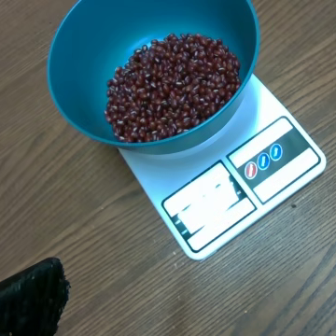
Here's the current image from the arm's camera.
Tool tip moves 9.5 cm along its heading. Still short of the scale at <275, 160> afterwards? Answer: Yes.
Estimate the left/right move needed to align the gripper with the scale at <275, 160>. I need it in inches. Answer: right 2.2
